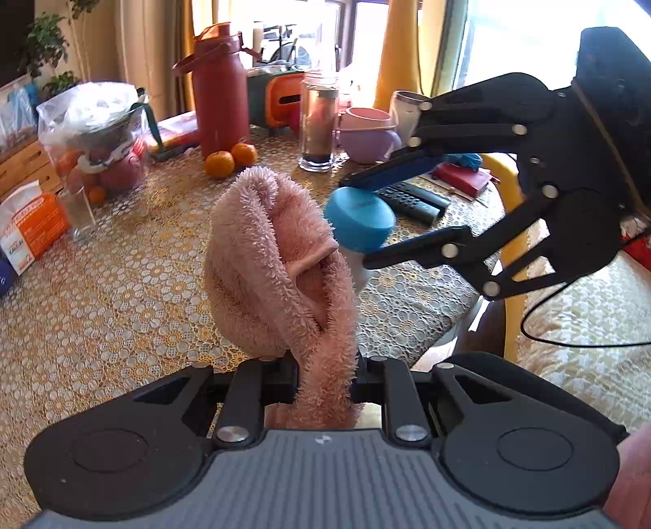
Along the viewing direction, how far away is the spot at pixel (180, 126) (millimetres)?
approximately 562 millimeters
I wonder if the spot at pixel (116, 318) is further away from the camera than the spot at pixel (527, 122). (yes/no)
yes
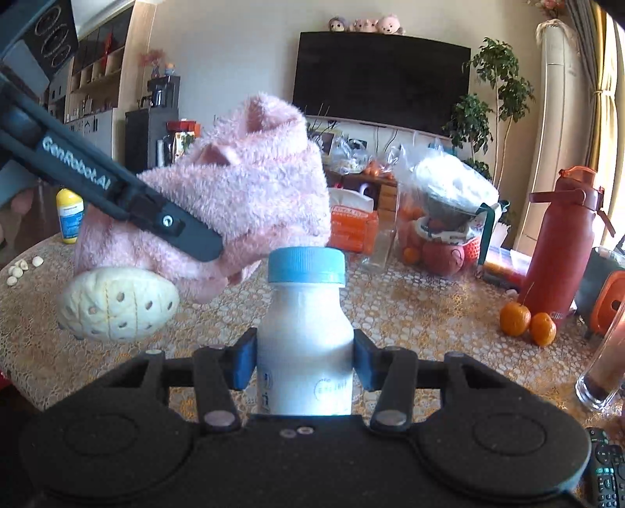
Along the viewing direction, how far away is the spot at pixel (116, 137) (millimetres)?
approximately 2393 millimeters
I wonder if the spot at pixel (425, 117) is further away from the camera than the spot at pixel (212, 52). (yes/no)
no
